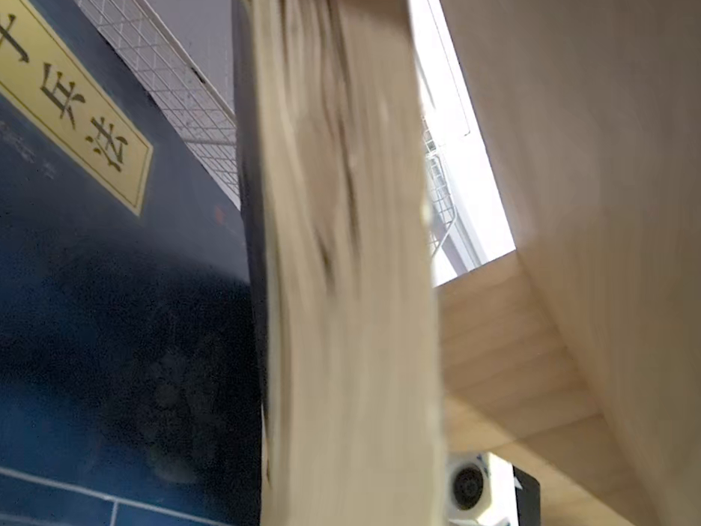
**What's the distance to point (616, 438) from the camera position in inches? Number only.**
11.6

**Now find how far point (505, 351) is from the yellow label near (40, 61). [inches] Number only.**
12.3

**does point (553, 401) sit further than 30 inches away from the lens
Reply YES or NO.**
NO

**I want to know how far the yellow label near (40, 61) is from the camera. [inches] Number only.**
5.0

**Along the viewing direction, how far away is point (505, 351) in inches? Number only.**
14.0

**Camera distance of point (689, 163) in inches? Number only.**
3.7

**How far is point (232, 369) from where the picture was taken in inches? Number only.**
7.1

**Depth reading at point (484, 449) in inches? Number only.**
13.0

